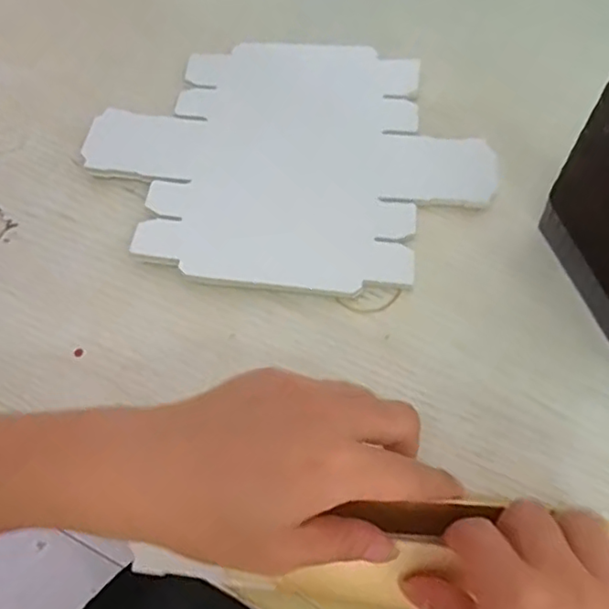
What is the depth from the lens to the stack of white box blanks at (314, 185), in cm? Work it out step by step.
Opposite edges: (81, 156), (496, 174)
Physical span parallel to the image plane ~ 25.6 cm
Span in pixels = sqrt((496 - 81)**2 + (174 - 156)**2) = 415 px
Focal length ~ 620 px
Depth = focal length * physical span / span in pixels = 620 * 25.6 / 415 = 38.2 cm
